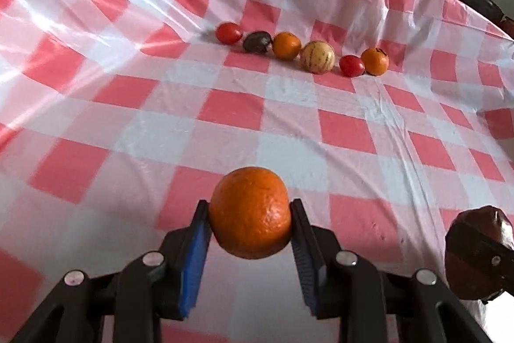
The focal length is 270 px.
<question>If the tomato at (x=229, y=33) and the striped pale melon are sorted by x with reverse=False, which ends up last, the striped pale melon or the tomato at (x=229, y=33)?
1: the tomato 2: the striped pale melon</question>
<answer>2</answer>
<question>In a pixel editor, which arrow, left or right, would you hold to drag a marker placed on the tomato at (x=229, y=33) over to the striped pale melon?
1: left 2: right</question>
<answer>2</answer>
